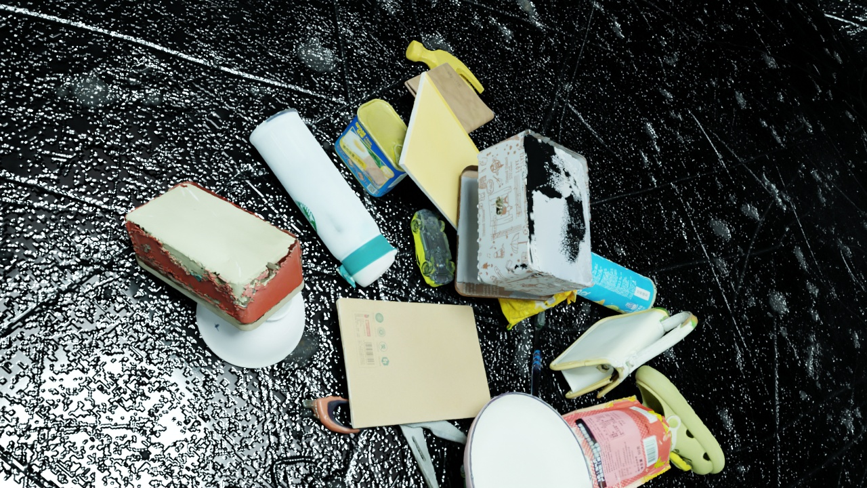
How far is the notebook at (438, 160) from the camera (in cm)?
83.3
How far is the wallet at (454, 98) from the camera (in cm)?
91.7
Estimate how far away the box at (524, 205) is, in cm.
79.3
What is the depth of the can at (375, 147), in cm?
80.8
